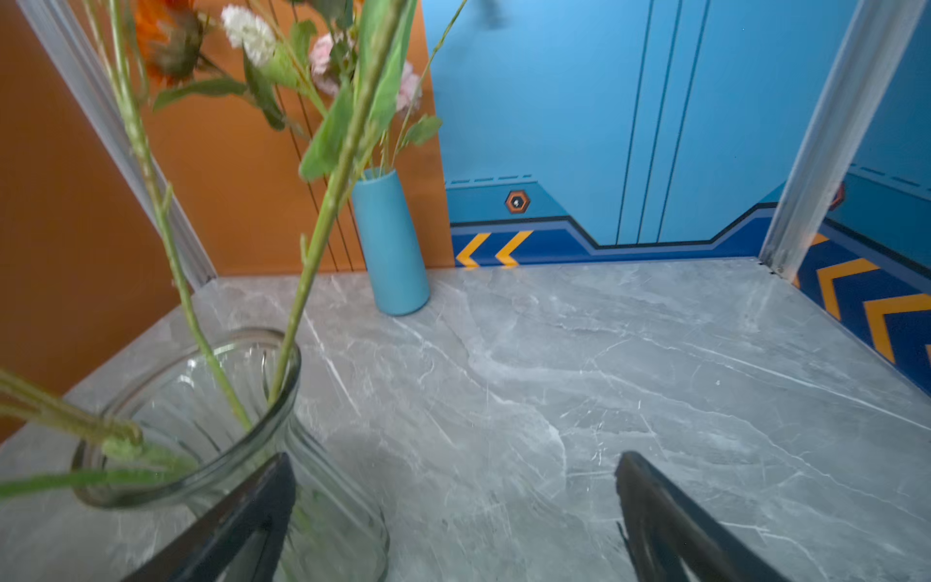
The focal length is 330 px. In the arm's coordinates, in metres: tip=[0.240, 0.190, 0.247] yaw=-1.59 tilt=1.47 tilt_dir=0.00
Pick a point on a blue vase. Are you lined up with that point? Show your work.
Blue vase: pixel (383, 217)
Going straight down, the gripper lands: below the picture
Gap right in the picture ~ -0.112 m
Gap up in the picture ~ 0.394 m
Picture right, in the arm's axes = (cos(yaw), sin(yaw)) = (cos(-1.59), sin(-1.59)) = (-0.019, -1.000)
Picture up, in the arm's axes = (-sin(yaw), cos(yaw)) = (1.000, -0.019)
Move = gap right * picture right + gap up * picture up = -0.112 * (-0.019, -1.000) + 0.394 * (1.000, -0.019) = (0.396, 0.105) m
Target = tip + move = (0.240, 0.190) + (0.396, 0.105) = (0.636, 0.295) m
Distance to move = sqrt(0.396**2 + 0.105**2) = 0.410 m
Lined up (within 0.02 m)? 0.410 >= 0.02, so no
